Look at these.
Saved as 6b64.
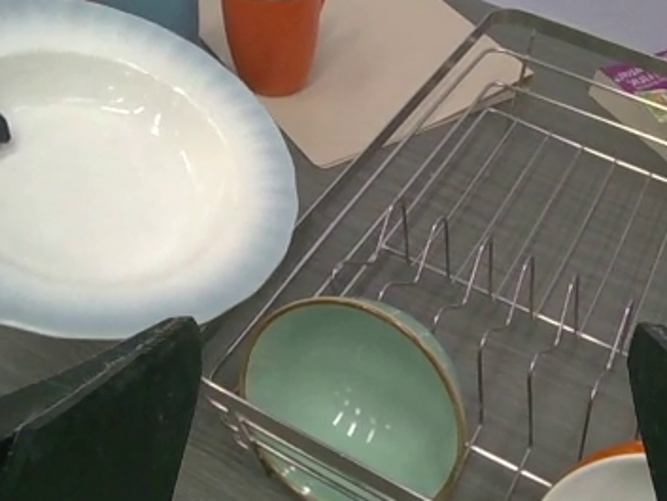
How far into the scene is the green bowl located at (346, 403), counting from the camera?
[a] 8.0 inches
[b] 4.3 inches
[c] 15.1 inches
c
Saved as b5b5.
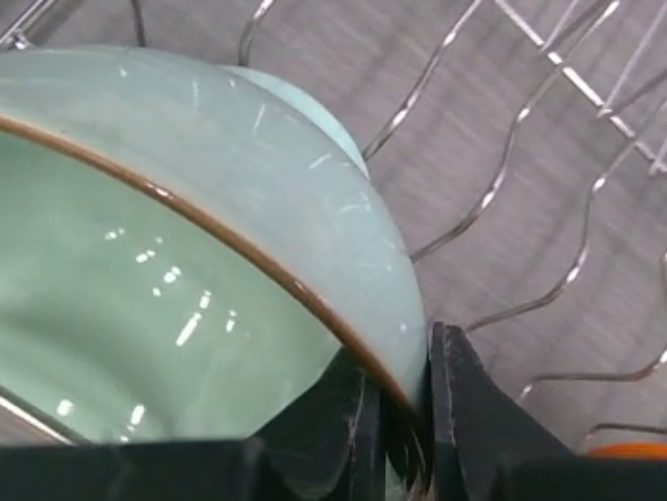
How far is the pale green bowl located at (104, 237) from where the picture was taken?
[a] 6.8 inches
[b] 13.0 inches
a
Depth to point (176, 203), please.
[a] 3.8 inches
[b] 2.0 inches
a
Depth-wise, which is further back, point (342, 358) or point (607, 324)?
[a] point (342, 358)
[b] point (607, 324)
b
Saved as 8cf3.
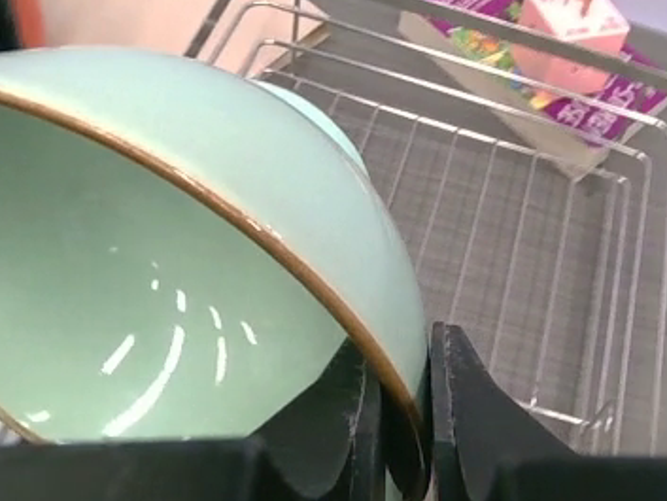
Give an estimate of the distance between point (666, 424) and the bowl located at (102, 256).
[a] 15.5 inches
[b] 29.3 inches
a
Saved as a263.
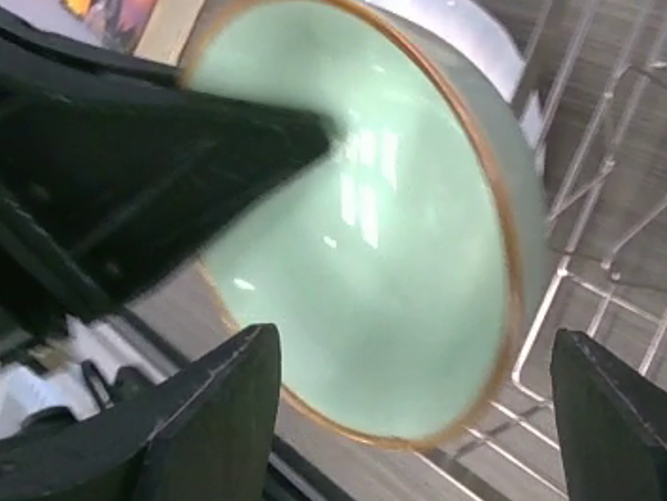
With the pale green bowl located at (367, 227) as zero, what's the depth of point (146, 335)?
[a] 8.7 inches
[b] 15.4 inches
b
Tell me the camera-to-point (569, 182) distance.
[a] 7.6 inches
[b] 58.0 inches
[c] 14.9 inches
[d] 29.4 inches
c
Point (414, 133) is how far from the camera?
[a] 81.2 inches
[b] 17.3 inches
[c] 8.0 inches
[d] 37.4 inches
c
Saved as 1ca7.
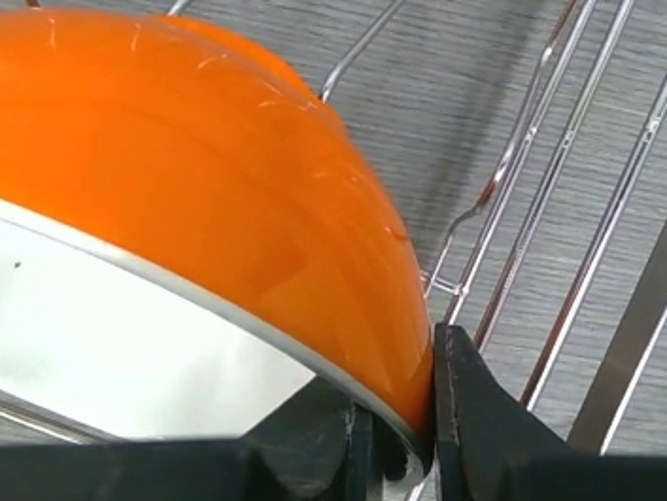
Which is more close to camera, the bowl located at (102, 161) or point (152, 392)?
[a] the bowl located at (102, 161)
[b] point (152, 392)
a
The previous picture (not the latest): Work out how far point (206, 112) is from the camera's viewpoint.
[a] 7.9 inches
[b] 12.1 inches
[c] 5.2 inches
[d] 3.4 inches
a
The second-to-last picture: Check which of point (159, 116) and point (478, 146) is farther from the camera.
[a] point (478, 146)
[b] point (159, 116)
b
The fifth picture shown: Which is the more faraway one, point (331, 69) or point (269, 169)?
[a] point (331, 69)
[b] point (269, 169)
a
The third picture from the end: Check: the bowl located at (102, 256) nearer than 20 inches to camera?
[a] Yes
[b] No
a
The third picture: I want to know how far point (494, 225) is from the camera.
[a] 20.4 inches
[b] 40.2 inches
a
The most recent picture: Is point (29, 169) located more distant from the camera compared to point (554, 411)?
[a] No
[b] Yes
a
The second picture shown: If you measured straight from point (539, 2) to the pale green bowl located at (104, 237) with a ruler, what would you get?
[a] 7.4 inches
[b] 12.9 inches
a
